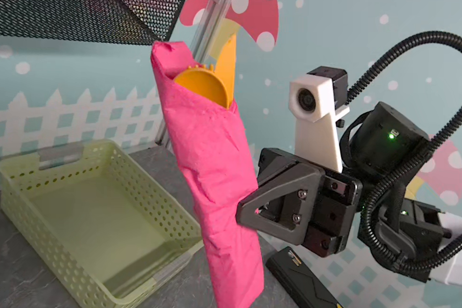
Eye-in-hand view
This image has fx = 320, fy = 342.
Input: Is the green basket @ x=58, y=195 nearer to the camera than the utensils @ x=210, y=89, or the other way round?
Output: The utensils are closer to the camera.
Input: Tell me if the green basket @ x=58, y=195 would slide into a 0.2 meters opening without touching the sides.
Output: no
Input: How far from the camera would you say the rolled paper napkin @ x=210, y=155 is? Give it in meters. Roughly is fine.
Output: Roughly 0.21 meters.
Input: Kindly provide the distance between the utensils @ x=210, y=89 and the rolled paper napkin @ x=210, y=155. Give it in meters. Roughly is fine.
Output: Looks like 0.04 meters.
